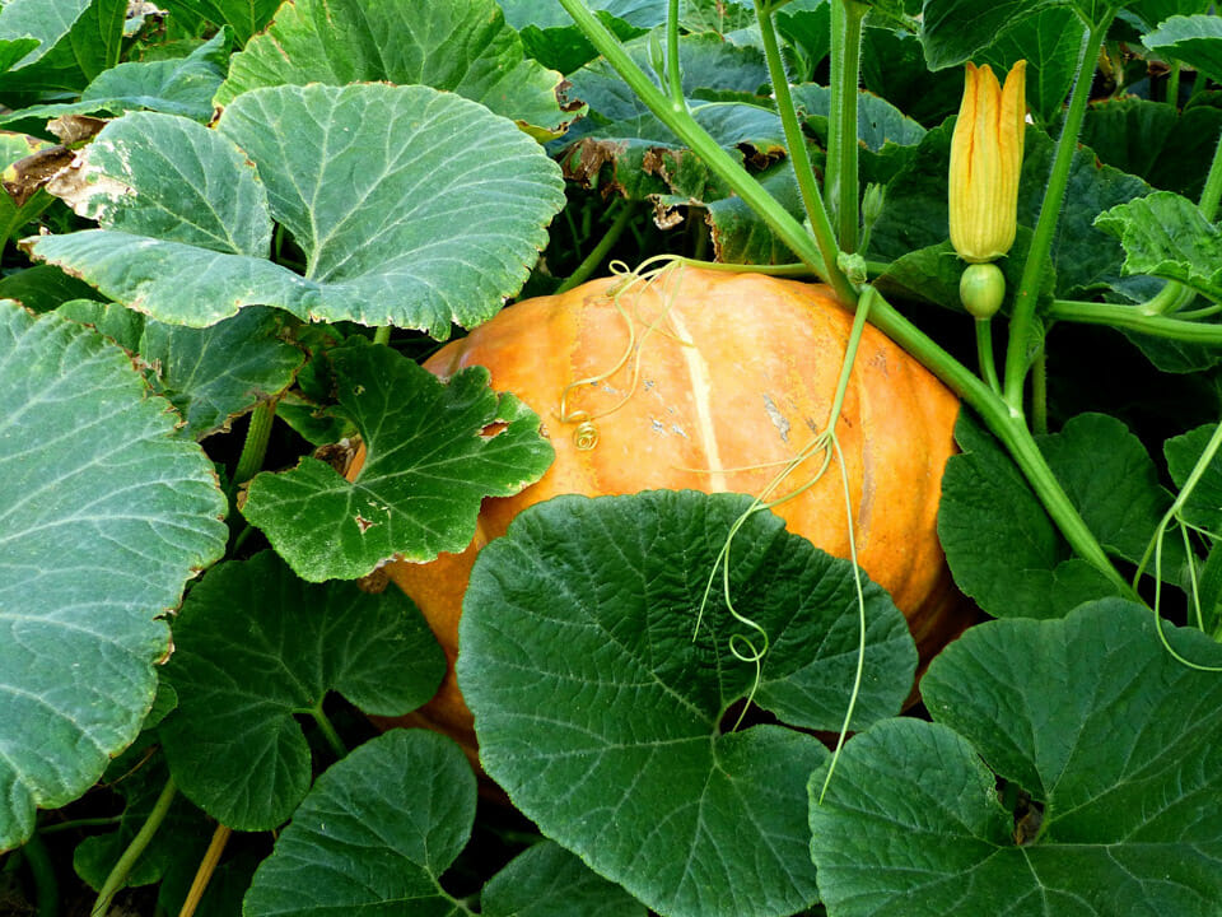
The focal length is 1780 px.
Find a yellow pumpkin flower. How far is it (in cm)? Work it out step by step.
Pixel: (988, 163)
Edge pixels: (978, 263), (990, 69)
Size in pixels = √((990 − 978)² + (263 − 69)²) = 194 px
True size ≈ 10.1 cm
Depth = focal length × true size ÷ size in pixels = 1780 × 10.1 ÷ 194 = 92.7 cm
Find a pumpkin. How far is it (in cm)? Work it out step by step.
Pixel: (712, 429)
Edge pixels: (360, 455), (951, 434)
Size in pixels = √((951 − 360)² + (455 − 434)²) = 591 px
True size ≈ 32.1 cm
Depth = focal length × true size ÷ size in pixels = 1780 × 32.1 ÷ 591 = 96.7 cm
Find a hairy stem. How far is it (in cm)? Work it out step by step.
Pixel: (1050, 217)
Edge pixels: (1008, 404), (1108, 14)
Size in pixels = √((1108 − 1008)² + (404 − 14)²) = 403 px
True size ≈ 22.0 cm
Depth = focal length × true size ÷ size in pixels = 1780 × 22.0 ÷ 403 = 97.2 cm
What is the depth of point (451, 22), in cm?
107.6
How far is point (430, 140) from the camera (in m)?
0.944
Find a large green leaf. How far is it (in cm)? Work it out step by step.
Pixel: (330, 191)
Edge pixels: (28, 241), (563, 199)
Size in pixels = √((563 − 28)² + (241 − 199)²) = 537 px
True size ≈ 27.1 cm
Depth = focal length × true size ÷ size in pixels = 1780 × 27.1 ÷ 537 = 89.8 cm
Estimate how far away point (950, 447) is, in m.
0.999
